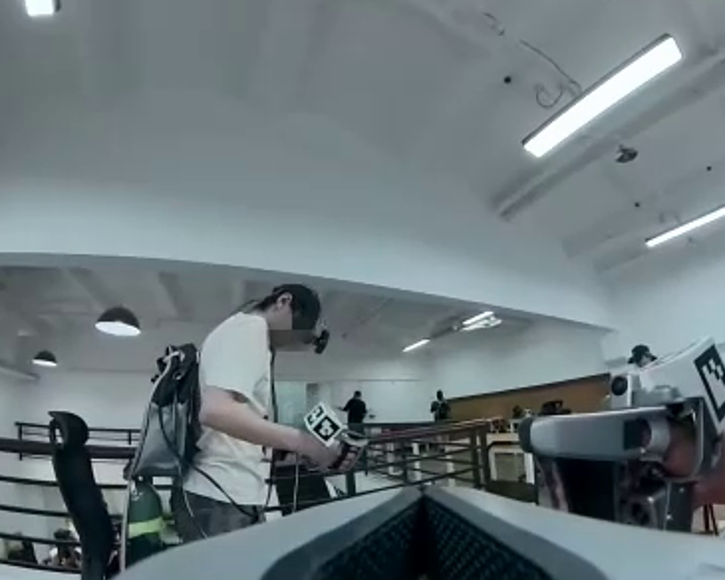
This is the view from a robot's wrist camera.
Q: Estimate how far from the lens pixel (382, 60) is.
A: 215.2 centimeters
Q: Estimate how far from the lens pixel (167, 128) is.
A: 204.1 centimeters
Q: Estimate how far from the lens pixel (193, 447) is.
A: 76.1 centimeters
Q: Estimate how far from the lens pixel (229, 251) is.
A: 191.1 centimeters
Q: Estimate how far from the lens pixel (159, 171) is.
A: 192.3 centimeters
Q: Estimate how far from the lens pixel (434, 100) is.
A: 241.6 centimeters
